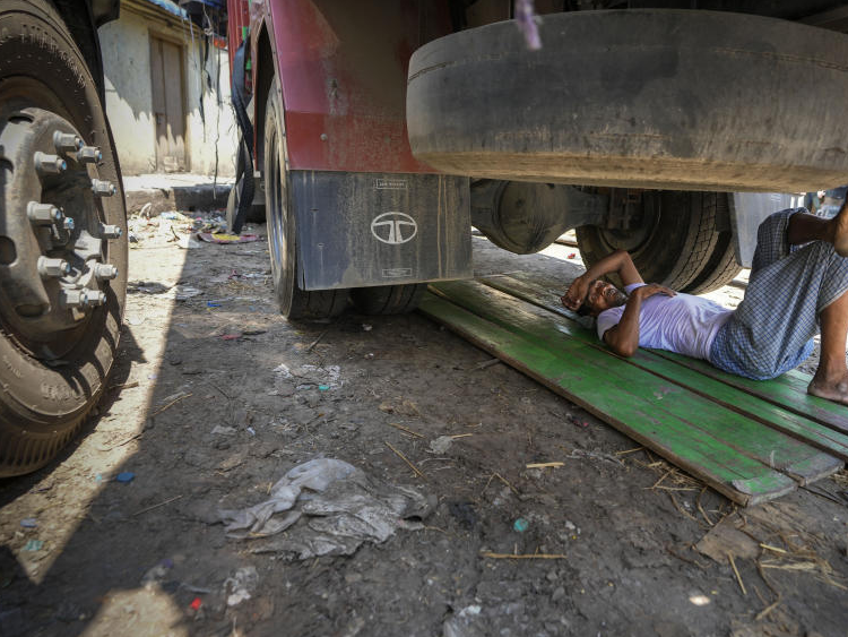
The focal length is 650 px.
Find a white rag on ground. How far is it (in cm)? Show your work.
Pixel: (327, 508)
Edges: (223, 519), (426, 501)
Span in pixels = √((426 - 223)² + (519 - 501)²) = 204 px
Actual span ≈ 38.8 cm
Distance = focal length × actual span / span in pixels = 650 × 38.8 / 204 = 123.6 cm
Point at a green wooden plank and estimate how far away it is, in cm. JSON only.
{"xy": [796, 396], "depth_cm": 176.2}
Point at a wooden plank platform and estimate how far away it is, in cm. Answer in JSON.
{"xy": [678, 398], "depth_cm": 172.0}
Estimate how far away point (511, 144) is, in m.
1.045
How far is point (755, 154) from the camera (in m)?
0.979
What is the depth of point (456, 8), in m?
1.917
